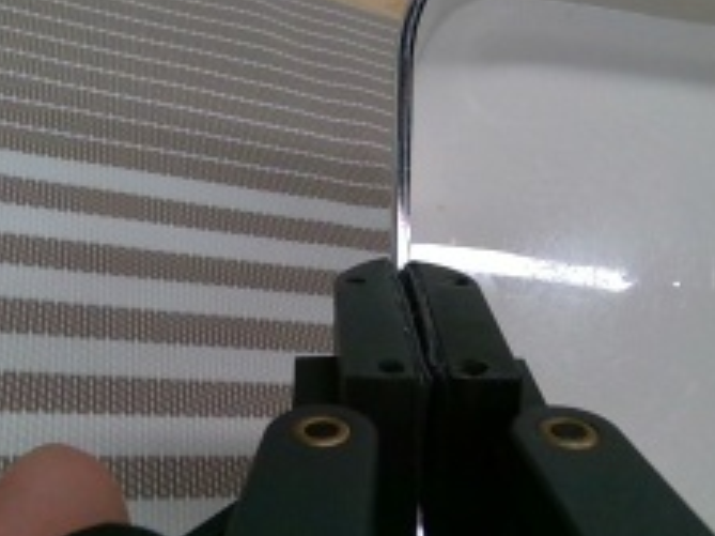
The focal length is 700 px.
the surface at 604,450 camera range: 3 inches
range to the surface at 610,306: 6 inches
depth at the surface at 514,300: 6 inches
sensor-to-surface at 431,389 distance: 3 inches
